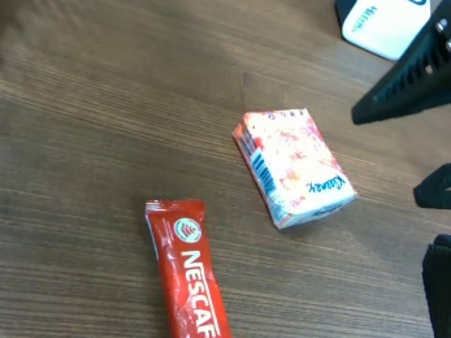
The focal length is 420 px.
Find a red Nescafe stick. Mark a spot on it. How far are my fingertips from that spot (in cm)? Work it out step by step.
Where the fingertips would meet: at (205, 260), depth ~ 9.5 cm
Red Nescafe stick: at (199, 324), depth ~ 18.8 cm
Forward = object depth - fingertip depth = 18.8 - 9.5 = 9.3 cm
Right of the fingertips ~ -0.4 cm
Down from the fingertips ~ 6.2 cm
Distance = sqrt(forward**2 + right**2 + down**2) = sqrt(9.3**2 + (-0.4)**2 + 6.2**2) = 11.2 cm
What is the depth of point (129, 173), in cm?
24.3
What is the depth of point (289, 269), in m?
0.243
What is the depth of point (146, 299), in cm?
20.0
